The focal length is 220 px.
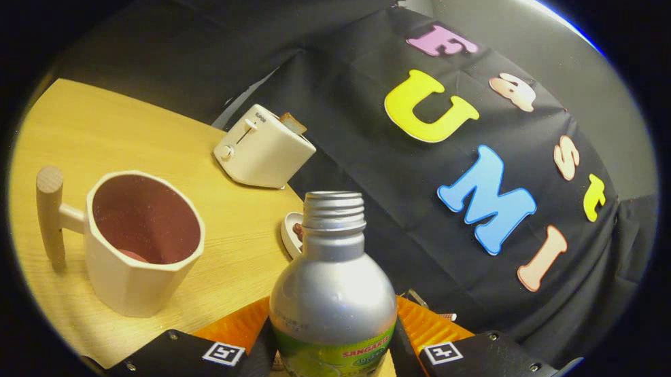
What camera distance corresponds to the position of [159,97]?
1.919 ft

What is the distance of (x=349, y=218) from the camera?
9.4 centimetres

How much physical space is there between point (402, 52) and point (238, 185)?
3.043 feet

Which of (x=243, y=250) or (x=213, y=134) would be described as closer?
(x=243, y=250)

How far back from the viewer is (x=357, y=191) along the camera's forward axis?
0.724 metres

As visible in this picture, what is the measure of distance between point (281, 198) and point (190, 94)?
681 mm

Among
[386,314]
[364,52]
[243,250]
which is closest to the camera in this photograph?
[386,314]

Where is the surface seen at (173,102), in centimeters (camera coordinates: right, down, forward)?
(-64.5, -42.7, 66.1)

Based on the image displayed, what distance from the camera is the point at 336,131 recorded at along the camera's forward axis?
30.63 inches

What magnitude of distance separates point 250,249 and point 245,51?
922 mm

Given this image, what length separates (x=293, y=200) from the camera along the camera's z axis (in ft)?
1.947

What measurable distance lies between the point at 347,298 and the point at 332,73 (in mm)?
970

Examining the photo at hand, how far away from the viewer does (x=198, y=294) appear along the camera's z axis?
0.548ft

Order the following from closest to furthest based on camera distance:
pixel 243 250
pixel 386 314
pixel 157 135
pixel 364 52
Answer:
pixel 386 314
pixel 243 250
pixel 157 135
pixel 364 52

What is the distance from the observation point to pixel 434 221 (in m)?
0.657

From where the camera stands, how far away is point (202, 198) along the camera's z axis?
31.7 cm

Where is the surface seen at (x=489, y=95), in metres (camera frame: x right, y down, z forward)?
(0.631, -0.463, 0.679)

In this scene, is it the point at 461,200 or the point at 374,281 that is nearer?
the point at 374,281

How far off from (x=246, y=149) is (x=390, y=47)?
88.6 centimetres

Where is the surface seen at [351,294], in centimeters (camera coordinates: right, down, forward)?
(0.7, 5.0, 8.3)

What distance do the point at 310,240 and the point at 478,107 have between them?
35.64 inches

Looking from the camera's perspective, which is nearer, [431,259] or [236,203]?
[236,203]

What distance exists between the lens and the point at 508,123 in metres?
0.644
